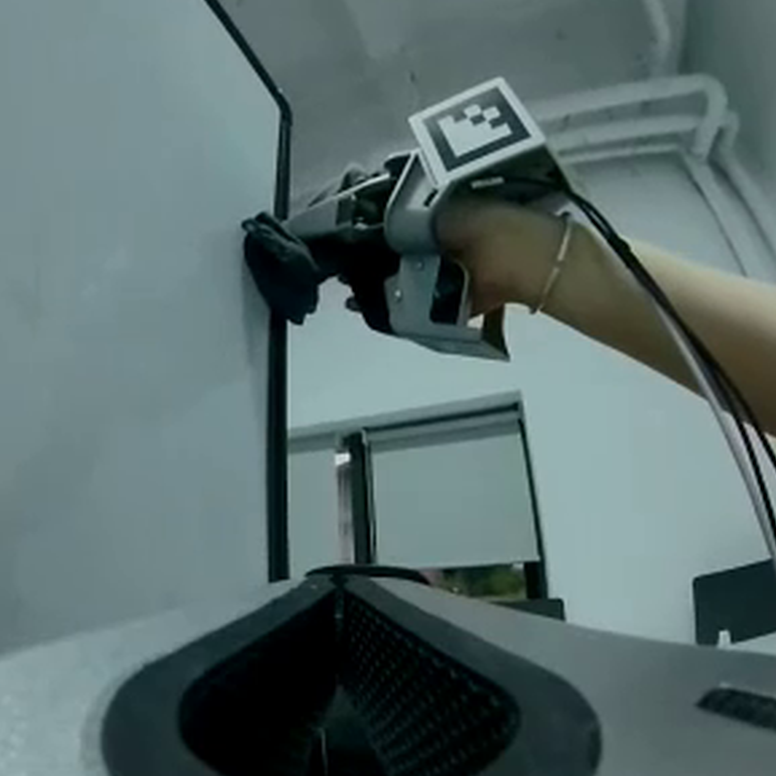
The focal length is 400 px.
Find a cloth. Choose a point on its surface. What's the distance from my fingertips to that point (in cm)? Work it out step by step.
Where the fingertips would meet: pixel (358, 570), depth ≈ 11.0 cm
Cloth: pixel (277, 267), depth ≈ 28.6 cm
Ahead = object depth − fingertip depth = 28.6 − 11.0 = 17.6 cm
Right of the fingertips ≈ -4.6 cm
Down from the fingertips ≈ -13.8 cm
Distance = √(ahead² + right² + down²) = √(17.6² + (-4.6)² + (-13.8)²) = 22.8 cm
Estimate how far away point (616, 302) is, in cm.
19.2
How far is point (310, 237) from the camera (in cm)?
29.5
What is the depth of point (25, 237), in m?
0.129
